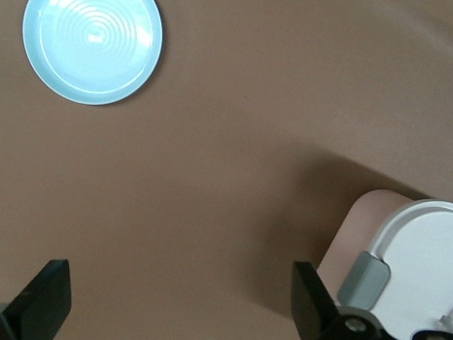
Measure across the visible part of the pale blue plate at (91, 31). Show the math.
Actual size ≈ 18.3 cm
Edge pixels: (23, 32), (161, 32)
Apparent size = 161 − 23 = 138 px
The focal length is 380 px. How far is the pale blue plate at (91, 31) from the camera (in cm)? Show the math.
Depth = focal length × actual size ÷ apparent size = 380 × 18.3 ÷ 138 = 50.4 cm
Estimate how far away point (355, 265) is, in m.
0.41
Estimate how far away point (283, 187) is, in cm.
54.4
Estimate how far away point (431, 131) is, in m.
0.53
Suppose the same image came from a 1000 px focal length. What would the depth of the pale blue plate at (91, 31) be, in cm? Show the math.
Depth = focal length × actual size ÷ apparent size = 1000 × 18.3 ÷ 138 = 132.6 cm
